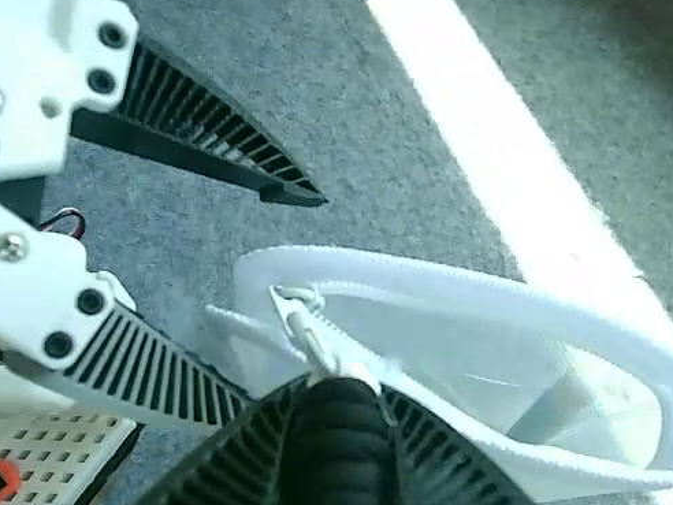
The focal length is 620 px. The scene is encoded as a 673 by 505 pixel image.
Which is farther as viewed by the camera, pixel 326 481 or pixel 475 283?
pixel 475 283

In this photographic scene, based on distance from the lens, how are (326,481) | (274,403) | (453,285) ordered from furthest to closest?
(453,285), (274,403), (326,481)

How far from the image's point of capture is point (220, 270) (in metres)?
0.36

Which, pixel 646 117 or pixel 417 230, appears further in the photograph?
pixel 646 117

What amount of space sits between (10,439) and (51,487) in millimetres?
29

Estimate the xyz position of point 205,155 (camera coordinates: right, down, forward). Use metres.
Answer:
(-0.032, -0.024, 0.155)

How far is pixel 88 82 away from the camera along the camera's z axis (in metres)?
0.13

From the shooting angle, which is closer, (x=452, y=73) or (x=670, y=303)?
(x=670, y=303)

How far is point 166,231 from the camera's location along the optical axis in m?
0.37

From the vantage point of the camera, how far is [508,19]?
1.499ft

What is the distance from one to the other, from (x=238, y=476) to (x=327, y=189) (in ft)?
0.99

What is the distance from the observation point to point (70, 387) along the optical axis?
130 millimetres

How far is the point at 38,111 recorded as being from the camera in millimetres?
120

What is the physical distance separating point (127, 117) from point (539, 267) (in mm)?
298

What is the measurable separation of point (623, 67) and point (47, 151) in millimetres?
438

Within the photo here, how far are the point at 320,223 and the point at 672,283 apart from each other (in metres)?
0.23

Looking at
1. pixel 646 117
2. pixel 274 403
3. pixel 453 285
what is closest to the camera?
pixel 274 403

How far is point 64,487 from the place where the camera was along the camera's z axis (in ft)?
0.98

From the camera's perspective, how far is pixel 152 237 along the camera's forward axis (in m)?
0.37

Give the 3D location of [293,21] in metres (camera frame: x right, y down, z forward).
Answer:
(-0.029, -0.160, 0.439)

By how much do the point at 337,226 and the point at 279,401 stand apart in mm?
264

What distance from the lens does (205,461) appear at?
0.10m

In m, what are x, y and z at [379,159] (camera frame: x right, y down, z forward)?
(0.028, -0.060, 0.400)
